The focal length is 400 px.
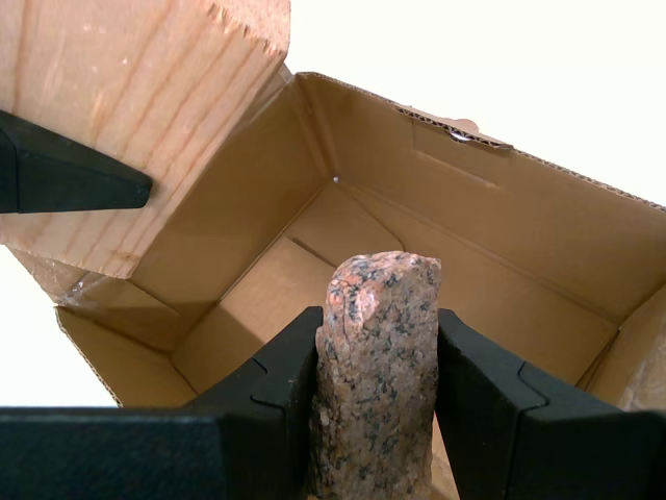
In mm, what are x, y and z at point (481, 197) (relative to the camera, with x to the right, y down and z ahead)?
(84, -33, 232)

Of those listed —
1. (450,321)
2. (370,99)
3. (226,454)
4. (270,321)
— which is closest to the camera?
(226,454)

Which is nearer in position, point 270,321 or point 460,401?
point 460,401

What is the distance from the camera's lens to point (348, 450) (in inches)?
2.98

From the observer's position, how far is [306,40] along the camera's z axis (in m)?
0.461

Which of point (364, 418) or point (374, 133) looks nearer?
point (364, 418)

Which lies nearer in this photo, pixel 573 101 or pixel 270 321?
pixel 270 321

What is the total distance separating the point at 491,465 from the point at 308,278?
23.9 cm

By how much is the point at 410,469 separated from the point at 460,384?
2.2cm

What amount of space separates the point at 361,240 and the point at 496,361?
0.235 meters

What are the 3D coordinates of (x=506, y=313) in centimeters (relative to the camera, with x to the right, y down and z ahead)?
(10.7, 3.7, 25.3)

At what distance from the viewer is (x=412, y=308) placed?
0.081m

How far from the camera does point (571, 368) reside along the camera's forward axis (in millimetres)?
229

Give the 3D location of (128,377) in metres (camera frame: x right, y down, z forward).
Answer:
(-0.107, 0.064, 0.208)

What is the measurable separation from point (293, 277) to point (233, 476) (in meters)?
0.266

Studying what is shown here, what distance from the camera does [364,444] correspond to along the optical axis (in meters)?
0.077

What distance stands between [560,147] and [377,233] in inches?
6.36

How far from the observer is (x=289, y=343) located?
0.268 ft

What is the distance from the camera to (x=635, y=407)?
0.415 ft

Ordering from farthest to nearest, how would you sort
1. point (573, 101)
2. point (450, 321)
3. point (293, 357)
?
point (573, 101) → point (450, 321) → point (293, 357)

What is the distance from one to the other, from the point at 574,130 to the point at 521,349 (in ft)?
0.627

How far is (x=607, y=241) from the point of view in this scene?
0.189m

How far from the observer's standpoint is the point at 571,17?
377 millimetres
